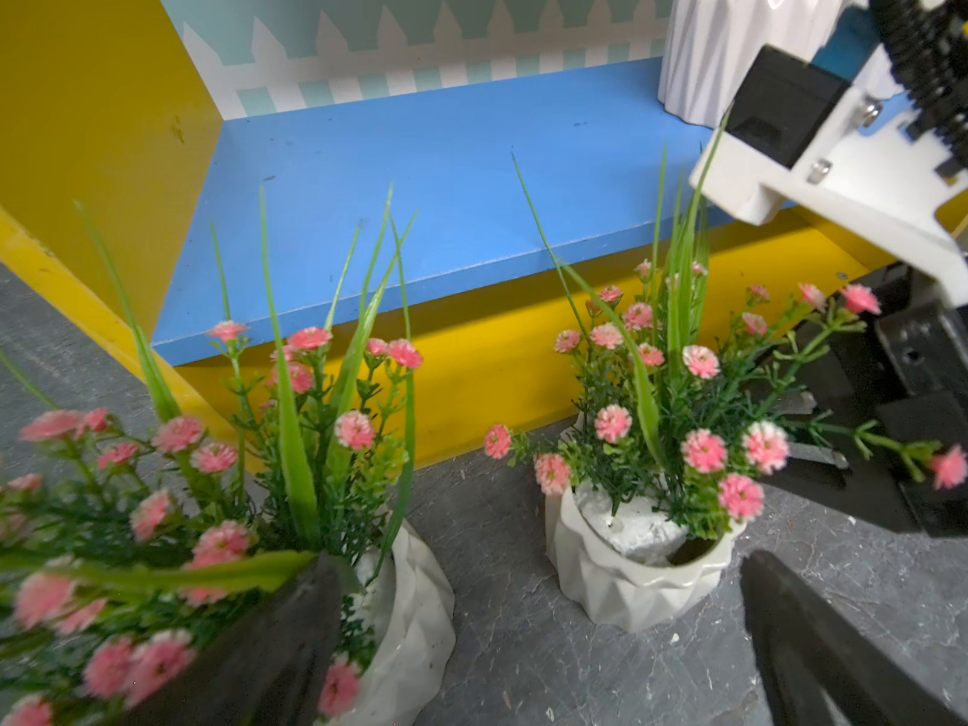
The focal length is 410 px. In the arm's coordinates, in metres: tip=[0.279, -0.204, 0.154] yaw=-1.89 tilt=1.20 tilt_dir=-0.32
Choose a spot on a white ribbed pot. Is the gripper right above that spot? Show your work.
White ribbed pot: pixel (400, 684)
Where the gripper would land: (535, 667)
Offset right in the image: about -0.053 m
Offset up in the image: about -0.010 m
Image right, in the arm's axes = (cos(yaw), sin(yaw)) = (cos(-1.89), sin(-1.89)) = (-0.314, -0.949)
Image up, in the arm's axes = (-sin(yaw), cos(yaw)) = (0.949, -0.314)
Move = offset right * image right + offset up * image up = -0.053 * (-0.314, -0.949) + (-0.010) * (0.949, -0.314) = (0.007, 0.053) m
New position = tip + move = (0.279, -0.204) + (0.007, 0.053) = (0.286, -0.151) m
Length of the move = sqrt(0.007^2 + 0.053^2) = 0.053 m
Lined up (within 0.02 m)? 0.053 >= 0.02, so no
